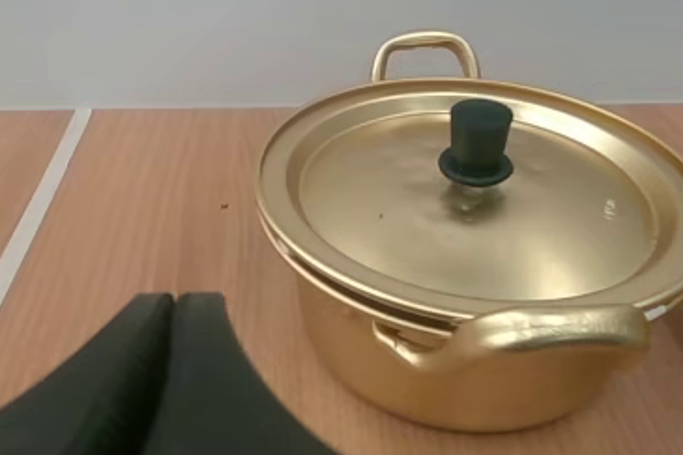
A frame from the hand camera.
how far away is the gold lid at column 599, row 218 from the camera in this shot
26.0 centimeters.
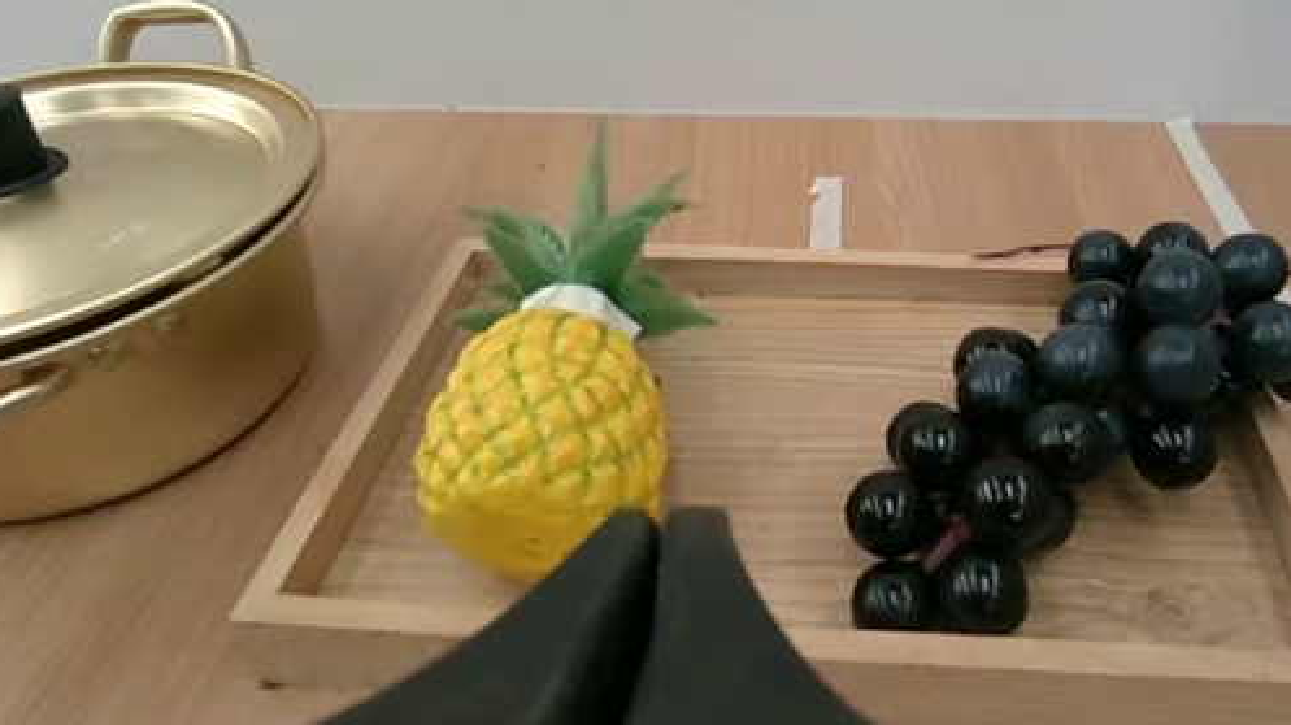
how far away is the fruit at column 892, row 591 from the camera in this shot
23.4 centimeters.
